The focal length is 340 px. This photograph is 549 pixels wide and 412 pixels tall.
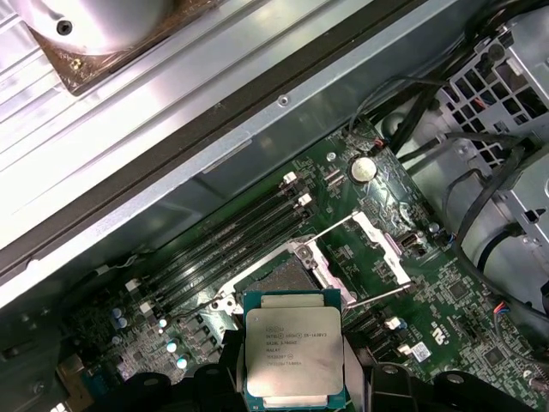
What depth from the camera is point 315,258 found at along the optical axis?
269mm

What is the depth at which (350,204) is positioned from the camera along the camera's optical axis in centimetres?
27.7

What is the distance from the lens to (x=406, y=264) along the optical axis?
27.3cm

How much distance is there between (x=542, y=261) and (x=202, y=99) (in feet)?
1.060

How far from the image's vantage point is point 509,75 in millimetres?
215

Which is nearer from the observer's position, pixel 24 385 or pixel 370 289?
pixel 24 385

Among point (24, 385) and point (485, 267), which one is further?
point (485, 267)

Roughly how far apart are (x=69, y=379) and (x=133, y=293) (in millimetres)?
75

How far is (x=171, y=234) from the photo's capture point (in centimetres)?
26.9

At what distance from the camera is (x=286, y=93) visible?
0.133 m

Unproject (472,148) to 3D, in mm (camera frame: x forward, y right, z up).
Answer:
(286, 168, 52)

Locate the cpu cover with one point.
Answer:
(383,247)

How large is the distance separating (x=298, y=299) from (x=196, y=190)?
0.269 feet

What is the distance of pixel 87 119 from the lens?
0.299m

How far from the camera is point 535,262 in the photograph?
284 millimetres

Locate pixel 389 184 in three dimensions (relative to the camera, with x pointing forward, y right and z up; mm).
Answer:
(278, 94, 21)

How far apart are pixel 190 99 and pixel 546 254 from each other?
28.6 cm
